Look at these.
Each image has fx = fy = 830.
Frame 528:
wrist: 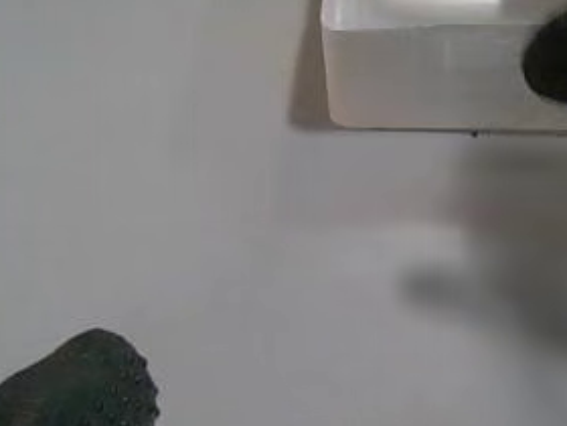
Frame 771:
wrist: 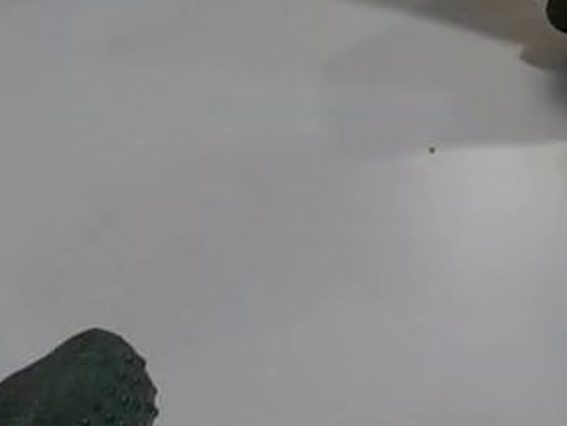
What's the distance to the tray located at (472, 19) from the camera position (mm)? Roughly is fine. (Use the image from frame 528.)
About 190 millimetres.
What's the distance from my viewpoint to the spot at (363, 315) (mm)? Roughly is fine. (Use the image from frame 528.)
About 170 millimetres.
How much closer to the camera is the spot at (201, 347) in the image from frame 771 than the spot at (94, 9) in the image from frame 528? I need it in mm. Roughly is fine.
97 millimetres.
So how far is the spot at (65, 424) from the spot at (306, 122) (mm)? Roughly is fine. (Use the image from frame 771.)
About 153 millimetres.
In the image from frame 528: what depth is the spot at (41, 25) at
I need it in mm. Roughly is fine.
About 256 millimetres.
